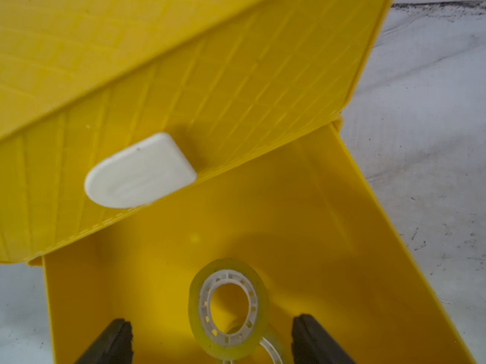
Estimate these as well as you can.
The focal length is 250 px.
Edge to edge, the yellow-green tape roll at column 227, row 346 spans 1.9 in.
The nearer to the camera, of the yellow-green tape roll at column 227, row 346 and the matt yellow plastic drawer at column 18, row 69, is the matt yellow plastic drawer.
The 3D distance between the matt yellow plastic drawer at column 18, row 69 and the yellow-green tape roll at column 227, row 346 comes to 5.9 in.
